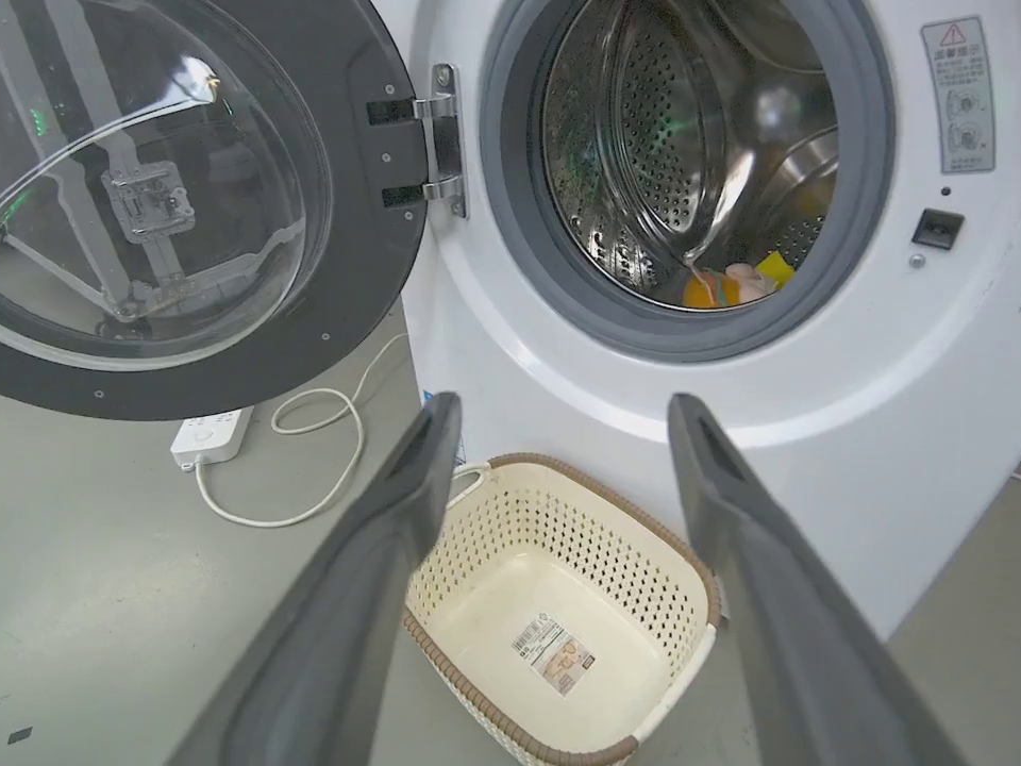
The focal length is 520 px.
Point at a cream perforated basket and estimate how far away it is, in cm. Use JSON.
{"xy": [564, 608], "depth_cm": 62.1}
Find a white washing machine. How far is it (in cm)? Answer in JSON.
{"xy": [800, 209], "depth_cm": 69.3}
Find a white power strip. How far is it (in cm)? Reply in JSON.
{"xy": [208, 437], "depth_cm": 83.3}
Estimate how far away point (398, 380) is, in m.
1.009
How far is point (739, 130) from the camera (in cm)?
69.2
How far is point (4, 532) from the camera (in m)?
0.708
